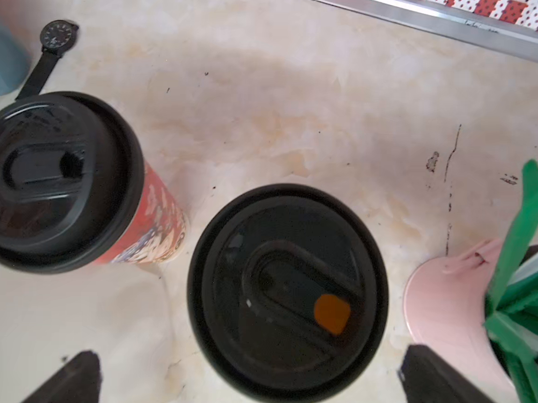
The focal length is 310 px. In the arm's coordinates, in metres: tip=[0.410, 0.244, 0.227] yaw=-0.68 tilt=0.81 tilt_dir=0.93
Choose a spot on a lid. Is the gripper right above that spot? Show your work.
Lid: pixel (288, 297)
Going straight down, the gripper lands at: (254, 363)
Offset right in the image ≈ 0.014 m
Offset up in the image ≈ 0.024 m
Image right, in the arm's axes = (cos(yaw), sin(yaw)) = (cos(-0.68), sin(-0.68)) = (0.778, -0.629)
Image up, in the arm's axes = (-sin(yaw), cos(yaw)) = (0.629, 0.778)
Move = offset right * image right + offset up * image up = 0.014 * (0.778, -0.629) + 0.024 * (0.629, 0.778) = (0.026, 0.010) m
Goal = tip + move = (0.410, 0.244) + (0.026, 0.010) = (0.436, 0.254) m
Distance to move = sqrt(0.026^2 + 0.010^2) = 0.028 m
Lined up (within 0.02 m)? 0.028 >= 0.02, so no
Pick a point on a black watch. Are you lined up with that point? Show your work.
Black watch: pixel (60, 32)
Going straight down, the gripper lands at: (254, 363)
Offset right in the image ≈ -0.244 m
Offset up in the image ≈ 0.324 m
Image right, in the arm's axes = (cos(yaw), sin(yaw)) = (cos(-0.68), sin(-0.68)) = (0.778, -0.629)
Image up, in the arm's axes = (-sin(yaw), cos(yaw)) = (0.629, 0.778)
Move = offset right * image right + offset up * image up = -0.244 * (0.778, -0.629) + 0.324 * (0.629, 0.778) = (0.014, 0.406) m
Goal = tip + move = (0.410, 0.244) + (0.014, 0.406) = (0.424, 0.650) m
Distance to move = sqrt(0.014^2 + 0.406^2) = 0.406 m
Lined up (within 0.02 m)? 0.406 >= 0.02, so no
